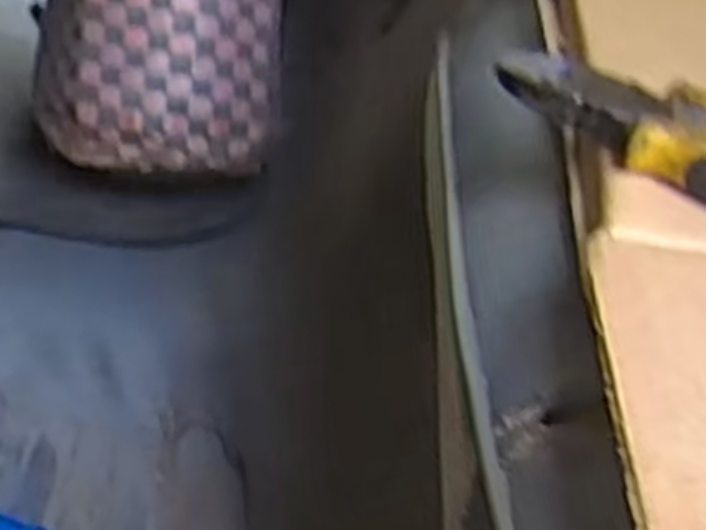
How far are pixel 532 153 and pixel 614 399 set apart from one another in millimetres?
158

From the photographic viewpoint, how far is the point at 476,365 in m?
0.312

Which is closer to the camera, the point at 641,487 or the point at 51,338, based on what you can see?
the point at 641,487

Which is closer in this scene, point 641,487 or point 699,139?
point 641,487

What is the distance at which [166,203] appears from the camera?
89.6 cm

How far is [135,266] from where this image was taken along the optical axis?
2.918 feet

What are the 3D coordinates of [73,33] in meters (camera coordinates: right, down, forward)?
(-0.203, -0.168, 0.859)

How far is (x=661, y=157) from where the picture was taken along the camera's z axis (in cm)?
31.0

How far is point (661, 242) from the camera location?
29.6 centimetres

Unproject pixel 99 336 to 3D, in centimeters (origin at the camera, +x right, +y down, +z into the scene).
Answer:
(-18.5, 5.3, 84.5)

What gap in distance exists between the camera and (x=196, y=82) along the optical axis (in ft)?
2.804

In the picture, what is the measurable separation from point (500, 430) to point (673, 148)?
0.090 m

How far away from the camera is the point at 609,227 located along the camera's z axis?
11.79 inches

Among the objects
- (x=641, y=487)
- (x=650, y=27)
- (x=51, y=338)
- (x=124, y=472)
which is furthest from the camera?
(x=51, y=338)

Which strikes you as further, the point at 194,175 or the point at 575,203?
the point at 194,175

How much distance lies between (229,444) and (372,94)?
264 mm

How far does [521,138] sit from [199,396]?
0.465 metres

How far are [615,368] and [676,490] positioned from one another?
1.62 inches

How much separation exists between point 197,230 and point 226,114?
0.093 m

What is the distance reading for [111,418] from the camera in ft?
2.619

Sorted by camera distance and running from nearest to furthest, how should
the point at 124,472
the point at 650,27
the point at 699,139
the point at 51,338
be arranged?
1. the point at 699,139
2. the point at 650,27
3. the point at 124,472
4. the point at 51,338

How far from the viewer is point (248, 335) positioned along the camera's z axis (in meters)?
0.834

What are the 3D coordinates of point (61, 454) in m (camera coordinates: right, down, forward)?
(-0.196, 0.128, 0.777)
